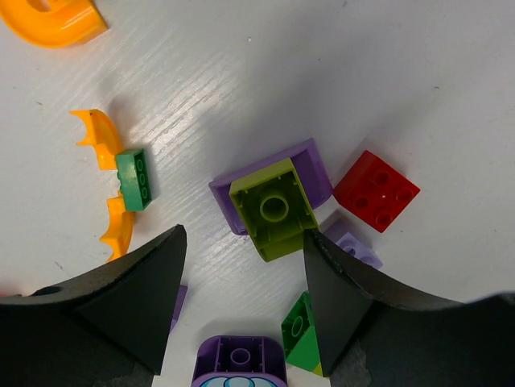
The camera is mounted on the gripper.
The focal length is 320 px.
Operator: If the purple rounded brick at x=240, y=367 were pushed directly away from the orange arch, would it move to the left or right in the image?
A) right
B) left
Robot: A) right
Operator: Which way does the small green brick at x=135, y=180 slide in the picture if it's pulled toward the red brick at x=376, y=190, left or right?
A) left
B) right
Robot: B) right
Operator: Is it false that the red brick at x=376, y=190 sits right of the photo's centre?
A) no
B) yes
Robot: A) no
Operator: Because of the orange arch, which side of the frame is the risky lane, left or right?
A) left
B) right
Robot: A) left
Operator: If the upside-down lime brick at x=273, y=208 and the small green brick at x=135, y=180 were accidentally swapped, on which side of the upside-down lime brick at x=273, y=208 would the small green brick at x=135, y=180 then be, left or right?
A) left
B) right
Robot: B) right
